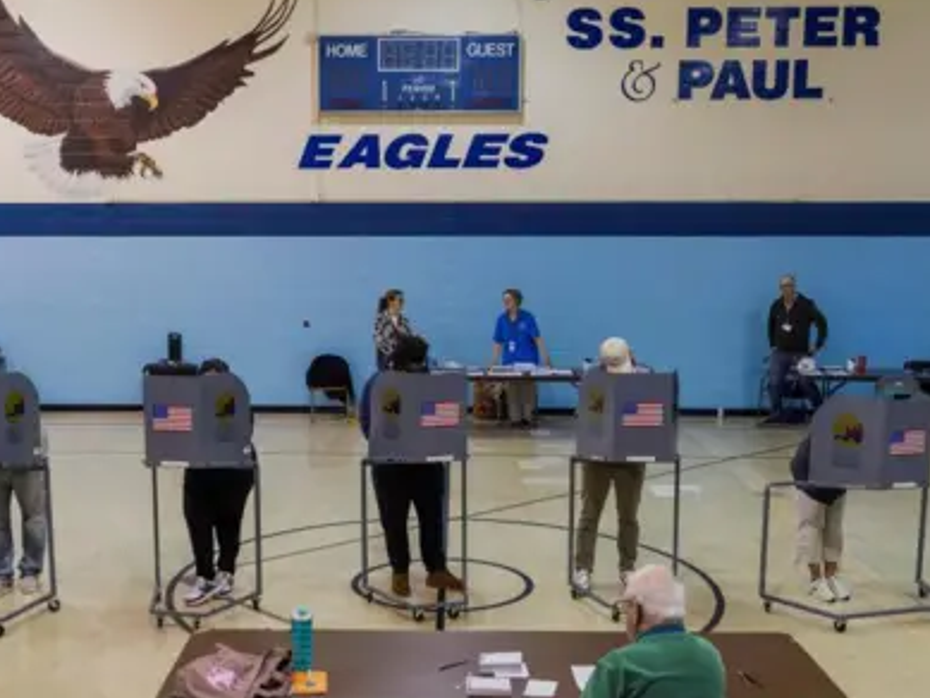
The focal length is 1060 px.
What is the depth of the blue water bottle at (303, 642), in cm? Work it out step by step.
Edges: (302, 605), (302, 671)
Physical size ≈ 20.9 cm
Apparent size = 671 - 605 = 66 px
Depth = focal length · physical size / apparent size = 1060 · 20.9 / 66 = 335.7 cm
